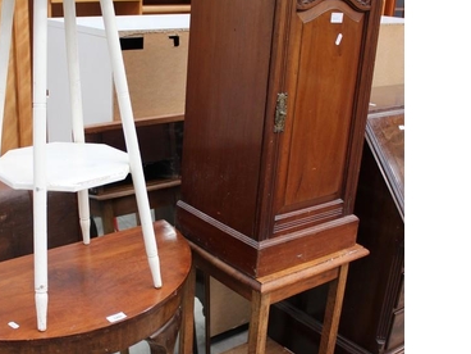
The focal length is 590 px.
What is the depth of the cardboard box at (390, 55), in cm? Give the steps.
Endpoints: (388, 16), (388, 86)
Actual span ≈ 30.8 cm
Apparent span = 86 - 16 = 70 px
Distance = focal length × actual span / apparent span = 590 × 30.8 / 70 = 259.6 cm
